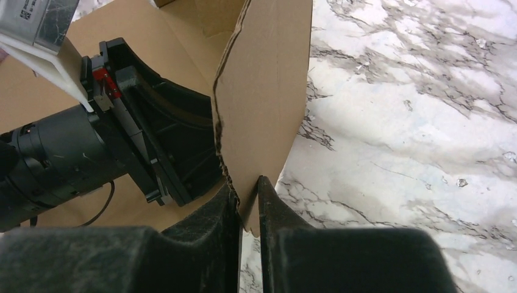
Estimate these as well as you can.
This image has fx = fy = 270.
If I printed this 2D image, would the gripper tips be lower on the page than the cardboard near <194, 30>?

yes

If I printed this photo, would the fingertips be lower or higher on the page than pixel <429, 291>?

higher

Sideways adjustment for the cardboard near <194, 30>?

7.7 cm left

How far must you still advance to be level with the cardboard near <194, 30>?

around 24.7 cm

